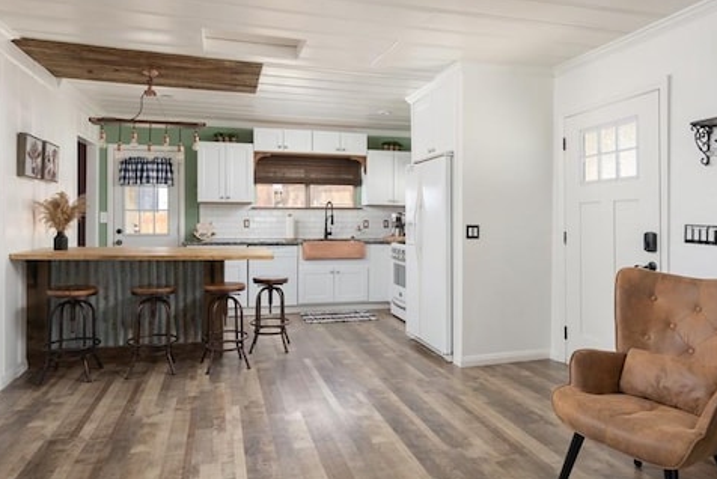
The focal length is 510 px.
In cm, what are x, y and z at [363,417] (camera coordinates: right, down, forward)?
(3, 110, 319)

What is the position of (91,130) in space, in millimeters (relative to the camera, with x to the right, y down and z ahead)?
(-3141, -1287, 6090)

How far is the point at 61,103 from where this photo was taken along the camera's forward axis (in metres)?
4.98

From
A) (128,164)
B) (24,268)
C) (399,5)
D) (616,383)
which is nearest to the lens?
(616,383)

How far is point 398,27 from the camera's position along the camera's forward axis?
3.48m

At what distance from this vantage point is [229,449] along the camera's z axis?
2.75 m

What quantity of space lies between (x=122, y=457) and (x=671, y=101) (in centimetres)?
389

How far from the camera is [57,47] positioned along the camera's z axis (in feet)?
12.8

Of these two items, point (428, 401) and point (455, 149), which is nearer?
point (428, 401)

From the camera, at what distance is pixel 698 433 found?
180cm

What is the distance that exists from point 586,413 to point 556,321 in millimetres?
2497

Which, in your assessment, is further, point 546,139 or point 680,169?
point 546,139

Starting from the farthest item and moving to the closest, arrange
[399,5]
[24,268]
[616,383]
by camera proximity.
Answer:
1. [24,268]
2. [399,5]
3. [616,383]

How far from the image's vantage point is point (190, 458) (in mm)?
2655

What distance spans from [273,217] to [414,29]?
169 inches

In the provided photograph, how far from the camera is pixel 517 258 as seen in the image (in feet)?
14.5

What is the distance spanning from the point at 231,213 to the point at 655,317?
5692mm

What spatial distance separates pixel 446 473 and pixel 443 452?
229mm

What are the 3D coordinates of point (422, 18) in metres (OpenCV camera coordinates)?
(0.42, -1.44, 3.32)

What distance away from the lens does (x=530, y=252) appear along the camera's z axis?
175 inches

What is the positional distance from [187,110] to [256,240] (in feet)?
6.41

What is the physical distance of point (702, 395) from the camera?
211cm

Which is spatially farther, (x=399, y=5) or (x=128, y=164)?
(x=128, y=164)
